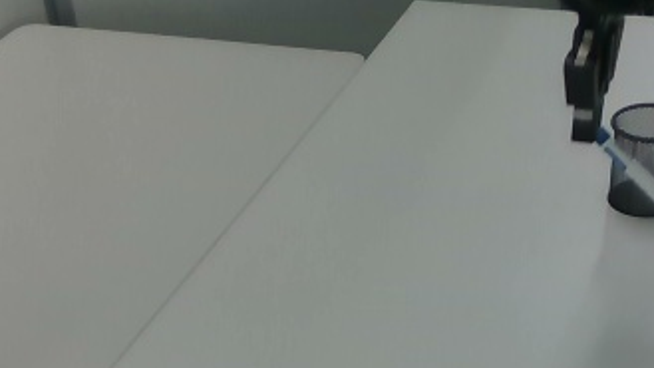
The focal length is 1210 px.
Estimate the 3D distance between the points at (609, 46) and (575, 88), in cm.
4.8
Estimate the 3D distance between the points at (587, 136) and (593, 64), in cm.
9.3
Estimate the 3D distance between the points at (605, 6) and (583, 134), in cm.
12.6
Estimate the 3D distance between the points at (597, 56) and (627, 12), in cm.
4.4
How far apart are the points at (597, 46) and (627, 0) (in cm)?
4.4
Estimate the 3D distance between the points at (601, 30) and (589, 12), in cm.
1.9
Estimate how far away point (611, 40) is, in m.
1.061
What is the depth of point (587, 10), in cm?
103.7
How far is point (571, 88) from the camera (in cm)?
106.4
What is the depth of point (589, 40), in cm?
104.7
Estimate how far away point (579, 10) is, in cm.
104.1
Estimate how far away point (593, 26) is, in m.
1.041
